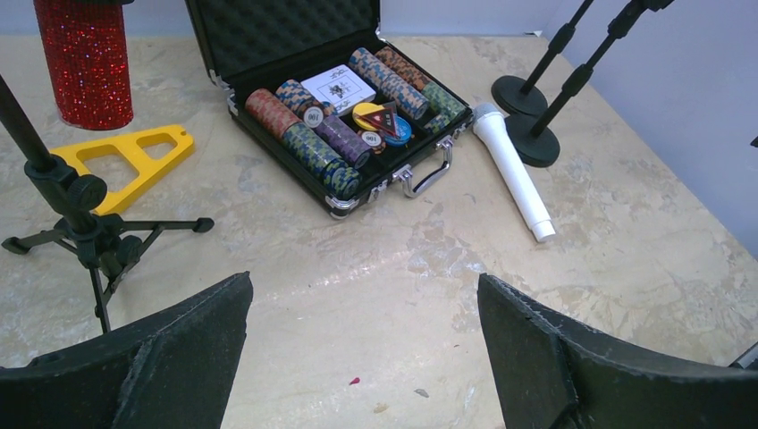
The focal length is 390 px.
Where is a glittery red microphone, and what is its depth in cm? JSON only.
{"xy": [85, 58], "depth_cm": 21.4}
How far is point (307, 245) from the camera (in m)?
0.423
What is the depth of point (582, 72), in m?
0.529
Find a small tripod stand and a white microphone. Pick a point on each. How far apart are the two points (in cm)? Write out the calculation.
Small tripod stand: pixel (85, 223), depth ≈ 25.6 cm
White microphone: pixel (514, 182), depth ≈ 54.3 cm
Offset across the image ≈ 38.9 cm
Depth offset = 54.3 − 25.6 = 28.7 cm
Straight-line distance = √(offset across the image² + depth offset²) = √(38.9² + 28.7²) = 48.3 cm
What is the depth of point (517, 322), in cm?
10.6
